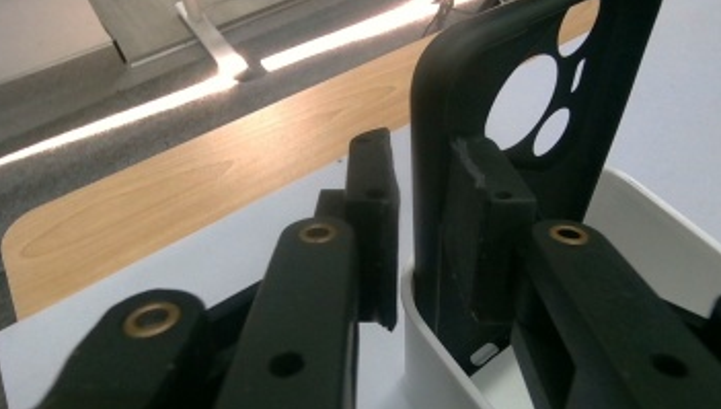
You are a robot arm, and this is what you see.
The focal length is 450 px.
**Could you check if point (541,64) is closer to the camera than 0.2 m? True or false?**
false

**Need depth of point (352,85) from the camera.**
0.373 m

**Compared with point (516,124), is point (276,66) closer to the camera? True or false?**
false

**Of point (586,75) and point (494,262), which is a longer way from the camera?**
point (586,75)

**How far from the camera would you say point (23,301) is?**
0.267 m

